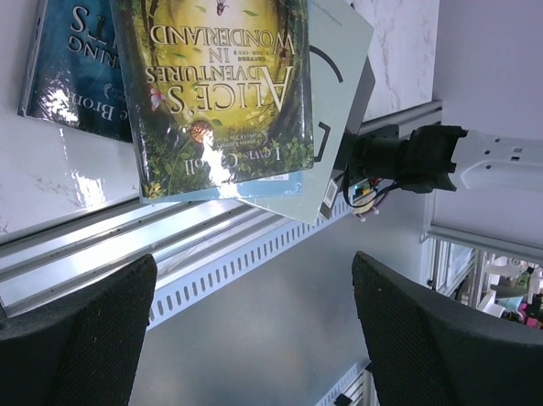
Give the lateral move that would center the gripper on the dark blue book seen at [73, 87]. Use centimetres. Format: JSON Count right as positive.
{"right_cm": -12.7}
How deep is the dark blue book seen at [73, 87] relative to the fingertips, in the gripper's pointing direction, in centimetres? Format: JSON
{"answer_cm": 15.1}
